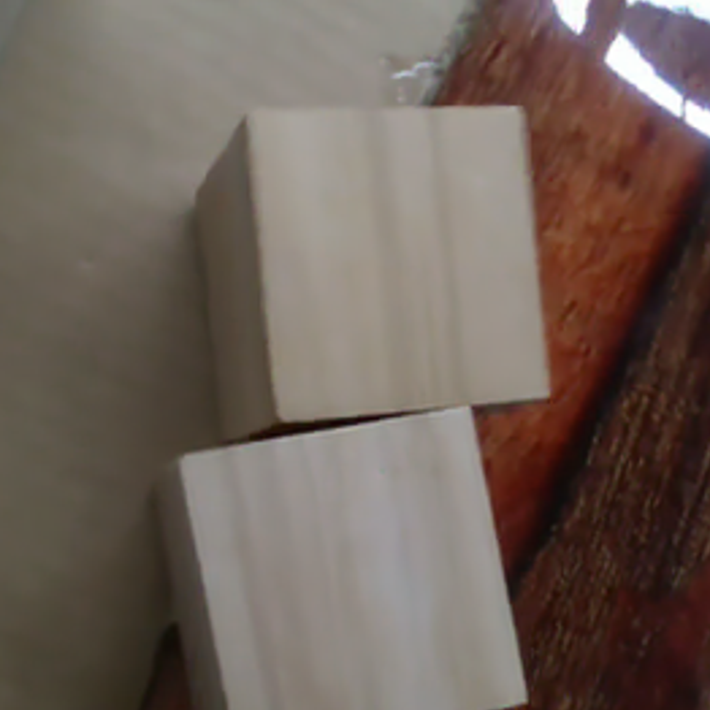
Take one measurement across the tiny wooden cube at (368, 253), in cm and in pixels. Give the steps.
Physical span ≈ 6.0 cm
Edges: (354, 110), (385, 412)
Span in the image = √((385 − 354)² + (412 − 110)²) = 304 px
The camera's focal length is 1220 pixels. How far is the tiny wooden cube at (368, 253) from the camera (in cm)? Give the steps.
Depth = focal length × physical span / span in the image = 1220 × 6.0 / 304 = 24.1 cm
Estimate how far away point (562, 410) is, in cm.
31.0
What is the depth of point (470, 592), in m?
0.238
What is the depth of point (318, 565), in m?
0.231
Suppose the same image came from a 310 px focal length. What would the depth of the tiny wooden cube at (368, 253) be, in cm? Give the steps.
Depth = focal length × physical span / span in the image = 310 × 6.0 / 304 = 6.1 cm
